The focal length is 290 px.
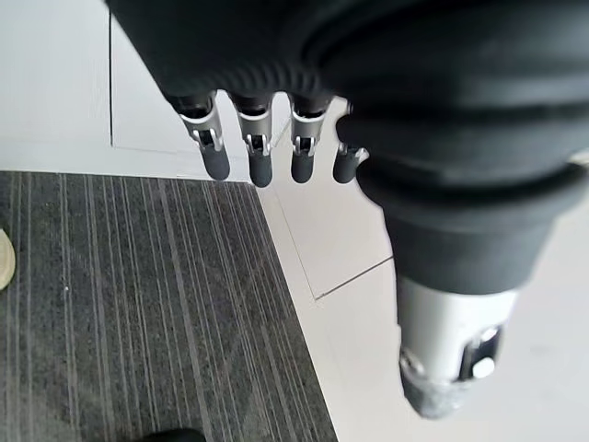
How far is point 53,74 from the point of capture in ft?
1.535

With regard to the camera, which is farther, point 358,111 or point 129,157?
point 129,157

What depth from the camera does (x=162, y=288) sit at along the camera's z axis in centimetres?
61.0

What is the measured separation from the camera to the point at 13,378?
1.445 feet

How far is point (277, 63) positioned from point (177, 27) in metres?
0.022

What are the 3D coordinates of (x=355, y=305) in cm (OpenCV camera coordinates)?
(11.5, 13.6, 58.2)

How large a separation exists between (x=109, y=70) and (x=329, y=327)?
0.651 metres

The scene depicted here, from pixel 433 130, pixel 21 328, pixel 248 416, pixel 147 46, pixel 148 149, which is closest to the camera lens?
pixel 433 130

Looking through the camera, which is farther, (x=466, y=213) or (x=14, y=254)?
(x=14, y=254)

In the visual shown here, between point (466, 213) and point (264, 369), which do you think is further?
point (264, 369)

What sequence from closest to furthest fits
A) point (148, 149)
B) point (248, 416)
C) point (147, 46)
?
point (147, 46), point (248, 416), point (148, 149)

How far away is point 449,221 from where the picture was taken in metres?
0.055

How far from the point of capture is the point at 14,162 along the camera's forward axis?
1.933ft

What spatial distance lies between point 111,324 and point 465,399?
604mm

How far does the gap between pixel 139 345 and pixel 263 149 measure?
1.732 ft

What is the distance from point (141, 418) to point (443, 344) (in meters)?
0.594

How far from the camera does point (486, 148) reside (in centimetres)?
4.6

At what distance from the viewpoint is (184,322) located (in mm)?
598

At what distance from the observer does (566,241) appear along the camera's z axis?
0.307 metres

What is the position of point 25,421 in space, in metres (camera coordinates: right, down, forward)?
(-0.410, 0.274, 0.425)

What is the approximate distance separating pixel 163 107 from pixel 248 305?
0.462 metres

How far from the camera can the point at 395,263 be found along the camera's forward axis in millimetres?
72

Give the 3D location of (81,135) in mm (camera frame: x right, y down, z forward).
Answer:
(-441, -209, 585)
